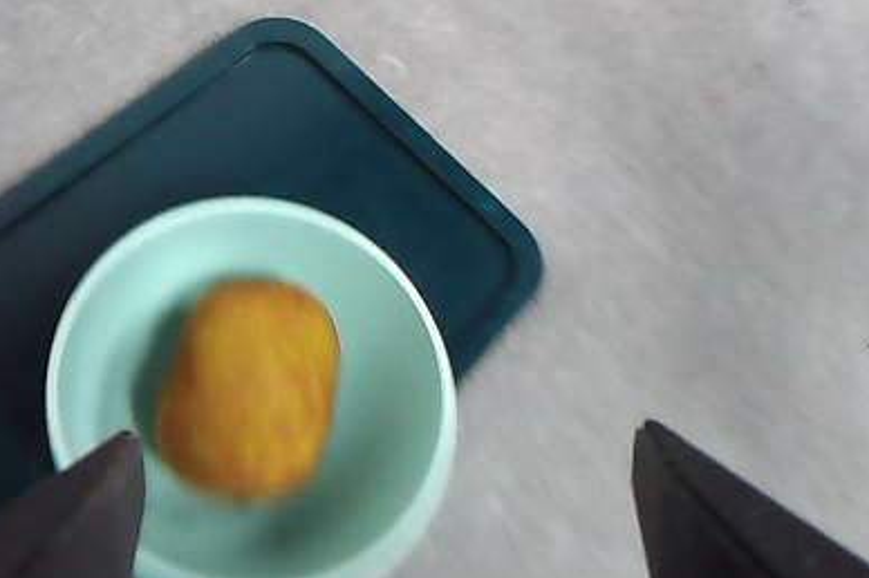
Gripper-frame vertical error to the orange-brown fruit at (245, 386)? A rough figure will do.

You'd move 9 cm down.

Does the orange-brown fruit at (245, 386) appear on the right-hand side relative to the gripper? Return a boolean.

false

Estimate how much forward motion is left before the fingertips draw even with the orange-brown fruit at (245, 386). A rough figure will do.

Something like 16 cm.

